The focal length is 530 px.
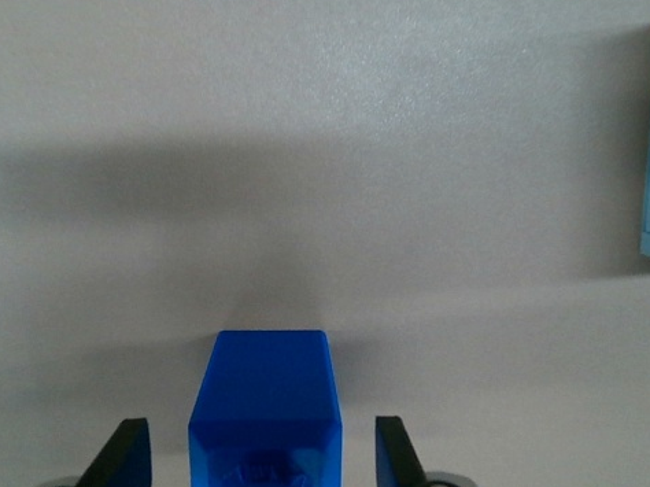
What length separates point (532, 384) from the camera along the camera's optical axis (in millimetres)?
228

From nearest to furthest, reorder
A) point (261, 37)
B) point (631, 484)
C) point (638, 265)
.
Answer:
point (261, 37) → point (638, 265) → point (631, 484)

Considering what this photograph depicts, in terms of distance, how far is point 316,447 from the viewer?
0.147m

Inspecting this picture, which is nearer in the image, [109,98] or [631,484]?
[109,98]

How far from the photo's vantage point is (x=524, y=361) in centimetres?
22.5

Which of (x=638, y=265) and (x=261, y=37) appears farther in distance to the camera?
(x=638, y=265)

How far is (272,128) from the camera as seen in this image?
19.7 centimetres

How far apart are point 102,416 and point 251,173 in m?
0.121

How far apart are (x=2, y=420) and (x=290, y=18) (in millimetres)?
201

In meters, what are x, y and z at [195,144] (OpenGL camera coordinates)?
(-0.049, 0.037, -0.197)

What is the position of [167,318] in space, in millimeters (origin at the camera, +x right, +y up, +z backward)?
(-64, -30, -210)

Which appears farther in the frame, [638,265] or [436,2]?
[638,265]

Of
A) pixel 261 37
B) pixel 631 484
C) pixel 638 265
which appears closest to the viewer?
pixel 261 37

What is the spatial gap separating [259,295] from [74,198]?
0.081m

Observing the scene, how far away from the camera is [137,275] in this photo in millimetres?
206

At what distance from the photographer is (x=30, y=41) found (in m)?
0.184

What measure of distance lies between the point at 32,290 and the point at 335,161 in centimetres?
13.0

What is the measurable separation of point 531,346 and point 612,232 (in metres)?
0.056

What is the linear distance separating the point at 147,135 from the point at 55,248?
0.058 metres

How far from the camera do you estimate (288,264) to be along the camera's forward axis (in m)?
0.209

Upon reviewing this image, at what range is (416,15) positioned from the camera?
0.193 metres

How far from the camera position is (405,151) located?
203mm

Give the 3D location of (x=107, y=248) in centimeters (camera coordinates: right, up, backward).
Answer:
(-8.5, -0.2, -20.3)
